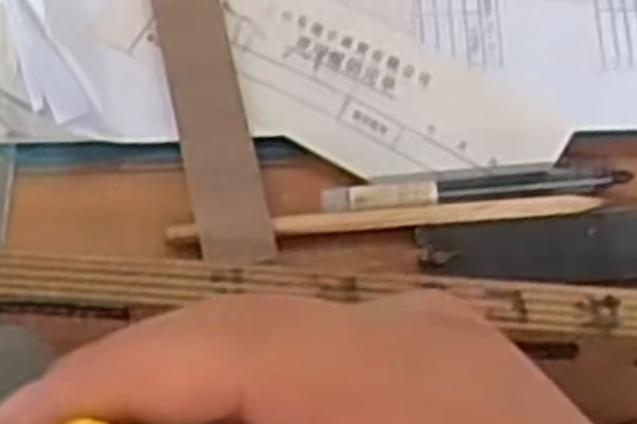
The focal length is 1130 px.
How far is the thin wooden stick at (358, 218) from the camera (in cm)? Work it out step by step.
Opposite edges: (164, 237), (603, 201)
True span across the line of sight ≈ 17.0 cm
Span in pixels = sqrt((603 - 164)^2 + (237 - 201)^2) = 440 px
Distance = focal length * true span / span in pixels = 1130 * 17.0 / 440 = 43.7 cm
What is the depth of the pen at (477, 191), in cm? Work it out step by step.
Opposite edges: (321, 199), (632, 176)
True span across the line of sight ≈ 12.1 cm
Span in pixels = sqrt((632 - 321)^2 + (199 - 176)^2) = 312 px
Distance = focal length * true span / span in pixels = 1130 * 12.1 / 312 = 43.8 cm
